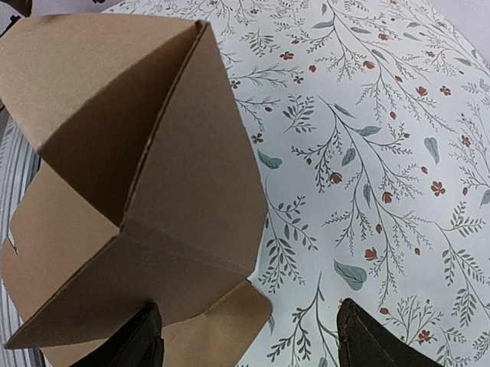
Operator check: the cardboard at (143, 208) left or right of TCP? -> For the cardboard at (143, 208), it's left.
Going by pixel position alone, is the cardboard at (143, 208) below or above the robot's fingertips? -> The cardboard at (143, 208) appears above the robot's fingertips in the photo.
